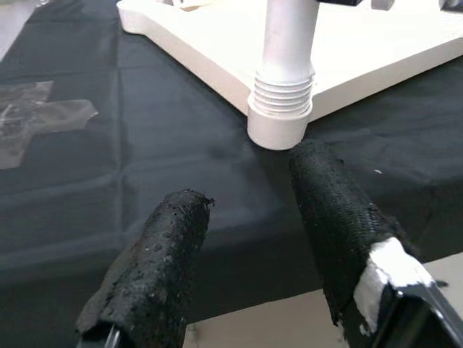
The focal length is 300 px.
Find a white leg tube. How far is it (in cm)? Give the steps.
Location: (280, 98)
Edges: (256, 72), (313, 76)
Apparent size = √((313 - 256)² + (76 - 72)²) = 57 px
Physical size ≈ 3.9 cm
Depth = focal length × physical size / apparent size = 300 × 3.9 / 57 = 20.5 cm
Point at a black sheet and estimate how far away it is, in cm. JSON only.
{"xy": [163, 135], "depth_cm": 25.0}
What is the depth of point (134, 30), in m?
0.40
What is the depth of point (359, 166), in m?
0.23
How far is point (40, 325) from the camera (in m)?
0.18
